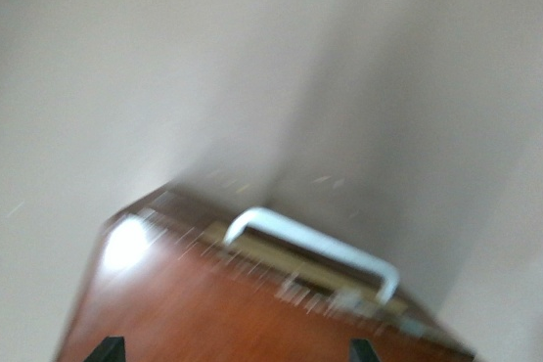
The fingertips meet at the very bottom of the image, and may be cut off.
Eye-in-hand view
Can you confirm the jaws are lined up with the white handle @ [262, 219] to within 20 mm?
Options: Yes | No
No
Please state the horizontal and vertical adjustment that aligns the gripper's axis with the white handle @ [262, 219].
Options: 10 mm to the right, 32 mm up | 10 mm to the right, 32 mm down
10 mm to the right, 32 mm up
